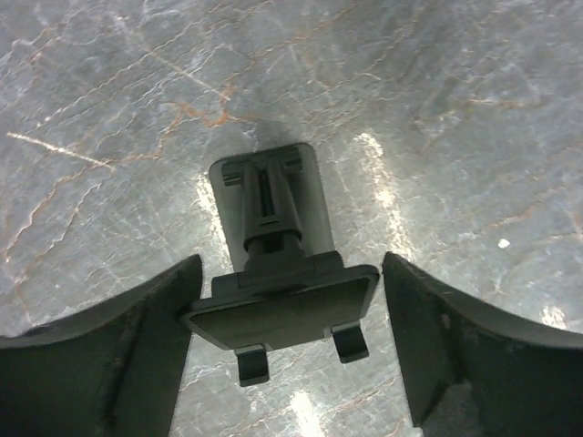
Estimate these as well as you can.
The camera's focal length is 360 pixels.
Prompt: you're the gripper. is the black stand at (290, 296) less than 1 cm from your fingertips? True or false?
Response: False.

